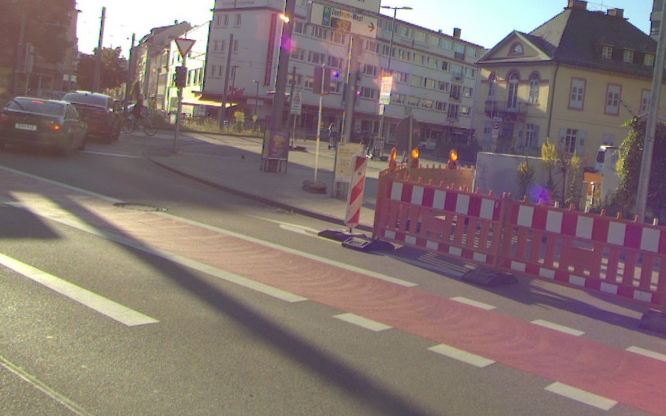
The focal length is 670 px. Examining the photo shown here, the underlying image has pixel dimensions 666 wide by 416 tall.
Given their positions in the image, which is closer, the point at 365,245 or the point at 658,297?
the point at 658,297

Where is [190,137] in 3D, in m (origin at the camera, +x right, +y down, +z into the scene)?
(-7.79, -3.85, 38.61)

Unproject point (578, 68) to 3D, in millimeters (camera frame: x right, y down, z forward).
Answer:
(20465, -11139, 52692)

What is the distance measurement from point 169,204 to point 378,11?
6.40 metres

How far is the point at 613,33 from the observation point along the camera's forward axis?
188ft

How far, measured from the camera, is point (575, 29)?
2214 inches

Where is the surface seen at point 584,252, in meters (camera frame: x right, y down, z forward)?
(4.32, 0.76, 11.03)

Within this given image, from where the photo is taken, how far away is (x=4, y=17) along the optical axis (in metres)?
56.9

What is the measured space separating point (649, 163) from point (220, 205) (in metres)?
7.82

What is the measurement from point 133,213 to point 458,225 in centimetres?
585

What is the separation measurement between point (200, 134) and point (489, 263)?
35.1 meters

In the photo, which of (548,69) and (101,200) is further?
(548,69)

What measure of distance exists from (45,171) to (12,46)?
1972 inches

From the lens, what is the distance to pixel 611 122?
54068 millimetres

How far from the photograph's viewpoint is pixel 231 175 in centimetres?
1894

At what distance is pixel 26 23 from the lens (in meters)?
57.3

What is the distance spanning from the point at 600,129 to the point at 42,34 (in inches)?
1867

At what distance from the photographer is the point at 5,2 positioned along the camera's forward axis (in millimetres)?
56605

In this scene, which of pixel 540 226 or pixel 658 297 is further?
pixel 540 226

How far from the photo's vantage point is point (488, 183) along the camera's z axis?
12988 mm

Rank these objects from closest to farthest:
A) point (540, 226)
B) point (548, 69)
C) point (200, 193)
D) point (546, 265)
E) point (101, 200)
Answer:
point (540, 226) < point (546, 265) < point (101, 200) < point (200, 193) < point (548, 69)

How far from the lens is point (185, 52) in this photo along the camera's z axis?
2549 cm

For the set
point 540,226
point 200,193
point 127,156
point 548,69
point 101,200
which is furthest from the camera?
point 548,69
